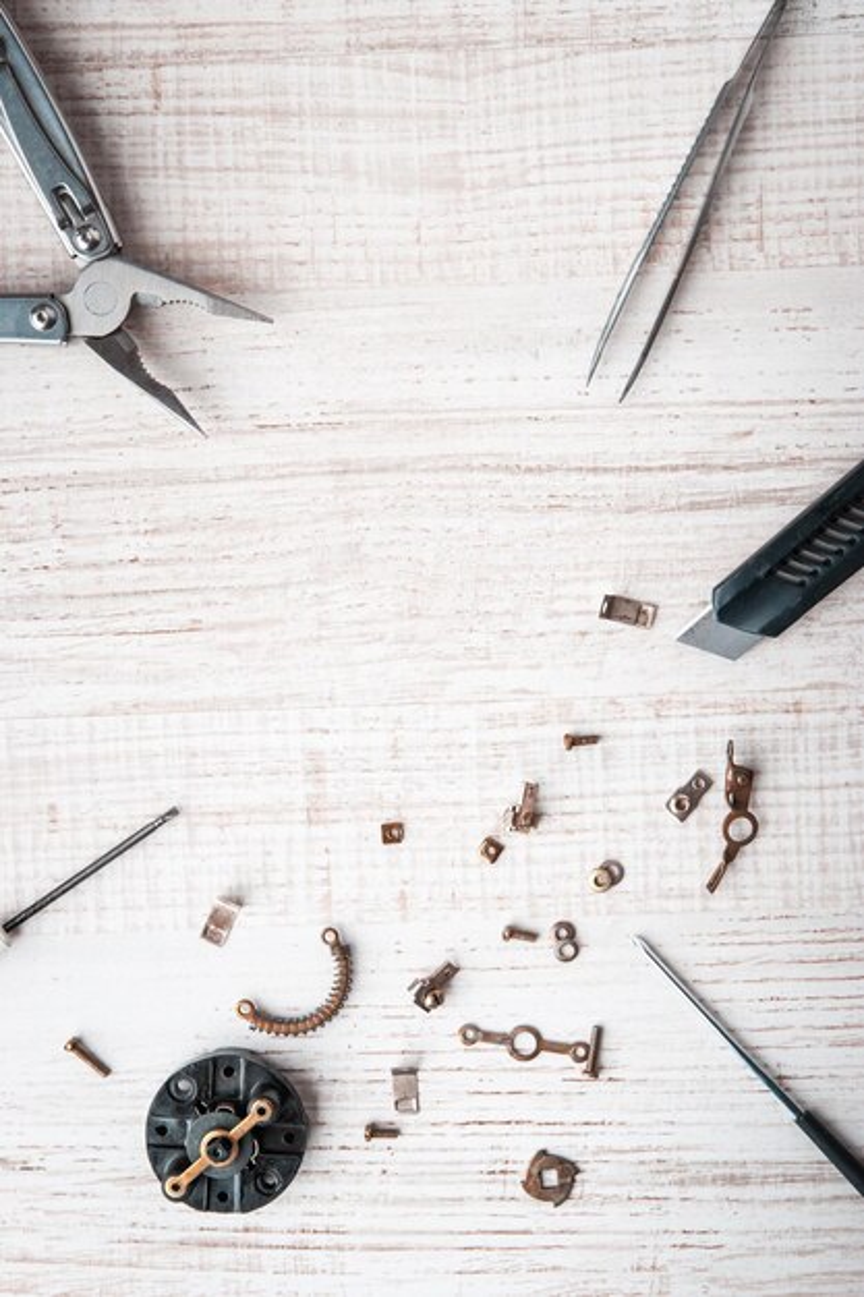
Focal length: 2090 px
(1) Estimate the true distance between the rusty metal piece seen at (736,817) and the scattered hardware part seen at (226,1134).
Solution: The direct distance between the rusty metal piece seen at (736,817) and the scattered hardware part seen at (226,1134) works out to 175mm.
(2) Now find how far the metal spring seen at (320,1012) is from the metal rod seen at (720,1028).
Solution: The metal rod seen at (720,1028) and the metal spring seen at (320,1012) are 118mm apart.
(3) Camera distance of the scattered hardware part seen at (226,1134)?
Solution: Seen from the camera, the scattered hardware part seen at (226,1134) lies at a depth of 605mm.
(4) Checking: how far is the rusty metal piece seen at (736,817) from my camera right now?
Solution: From the viewpoint of this photo, the rusty metal piece seen at (736,817) is 615mm away.
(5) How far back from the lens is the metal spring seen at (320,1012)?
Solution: By my estimate, the metal spring seen at (320,1012) is 618mm from the camera.
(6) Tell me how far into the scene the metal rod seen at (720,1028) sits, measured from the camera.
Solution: The picture puts the metal rod seen at (720,1028) at a depth of 619mm.
